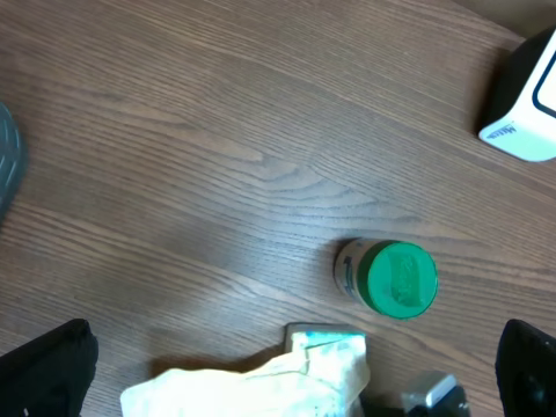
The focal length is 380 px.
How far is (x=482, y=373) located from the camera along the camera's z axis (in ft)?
0.28

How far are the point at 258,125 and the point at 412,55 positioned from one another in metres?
0.20

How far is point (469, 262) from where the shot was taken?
0.42m

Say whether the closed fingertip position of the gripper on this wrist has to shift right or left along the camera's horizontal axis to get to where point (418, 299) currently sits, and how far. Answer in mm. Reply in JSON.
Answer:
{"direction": "right", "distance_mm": 118}

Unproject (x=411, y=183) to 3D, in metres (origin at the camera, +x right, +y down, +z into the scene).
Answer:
(0.147, -0.027, 0.412)

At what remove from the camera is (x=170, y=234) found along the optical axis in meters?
0.36

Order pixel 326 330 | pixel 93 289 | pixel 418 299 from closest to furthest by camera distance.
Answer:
pixel 418 299 < pixel 93 289 < pixel 326 330

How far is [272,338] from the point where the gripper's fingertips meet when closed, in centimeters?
29.6

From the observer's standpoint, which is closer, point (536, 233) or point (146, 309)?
point (146, 309)

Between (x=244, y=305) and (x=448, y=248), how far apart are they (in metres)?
0.23

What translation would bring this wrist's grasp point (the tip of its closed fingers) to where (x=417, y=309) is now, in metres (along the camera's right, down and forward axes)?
(0.117, 0.051, 0.218)

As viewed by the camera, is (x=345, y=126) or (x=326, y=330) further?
(x=345, y=126)

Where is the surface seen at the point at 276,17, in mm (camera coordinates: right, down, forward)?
(-2, -200, 393)

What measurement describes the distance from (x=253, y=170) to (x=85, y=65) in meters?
0.19

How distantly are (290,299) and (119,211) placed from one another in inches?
7.32

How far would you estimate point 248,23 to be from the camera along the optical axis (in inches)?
15.24

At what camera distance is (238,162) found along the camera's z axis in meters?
0.38

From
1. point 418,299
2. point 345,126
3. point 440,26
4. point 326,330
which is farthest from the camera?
point 440,26

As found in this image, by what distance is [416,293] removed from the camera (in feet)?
1.03

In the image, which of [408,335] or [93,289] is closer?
[93,289]

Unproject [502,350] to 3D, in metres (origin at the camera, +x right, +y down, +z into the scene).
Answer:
(0.047, 0.030, 0.079)

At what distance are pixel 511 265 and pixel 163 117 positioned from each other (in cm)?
41.5

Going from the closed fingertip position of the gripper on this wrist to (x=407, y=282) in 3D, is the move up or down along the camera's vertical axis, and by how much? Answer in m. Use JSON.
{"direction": "down", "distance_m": 0.027}

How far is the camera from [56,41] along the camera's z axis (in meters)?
0.35

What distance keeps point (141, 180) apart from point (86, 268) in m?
0.10

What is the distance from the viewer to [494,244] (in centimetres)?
42.7

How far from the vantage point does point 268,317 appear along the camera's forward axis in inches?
14.77
